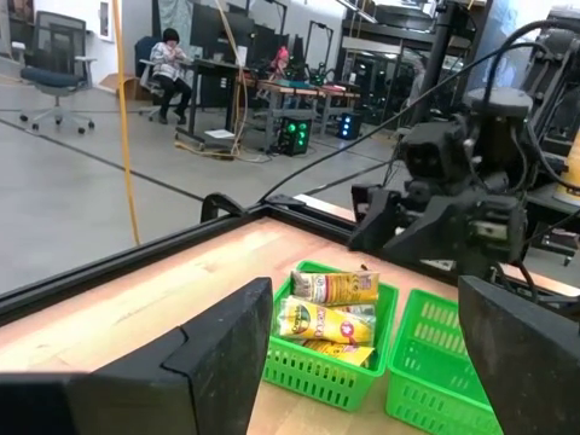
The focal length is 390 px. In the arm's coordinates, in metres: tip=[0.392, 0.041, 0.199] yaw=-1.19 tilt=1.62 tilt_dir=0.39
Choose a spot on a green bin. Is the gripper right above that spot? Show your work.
Green bin: pixel (300, 369)
Where the gripper would land: below the image
Offset right in the image: about 0.003 m
Offset up in the image: about 0.173 m
Image right, in the arm's axes = (cos(yaw), sin(yaw)) = (cos(-1.19), sin(-1.19)) = (0.372, -0.928)
Image up, in the arm's axes = (-sin(yaw), cos(yaw)) = (0.928, 0.372)
Move = offset right * image right + offset up * image up = 0.003 * (0.372, -0.928) + 0.173 * (0.928, 0.372) = (0.162, 0.062) m
Goal = tip + move = (0.392, 0.041) + (0.162, 0.062) = (0.554, 0.103) m
Length of the move = sqrt(0.162^2 + 0.062^2) = 0.173 m
Lined up (within 0.02 m)? 0.173 >= 0.02, so no
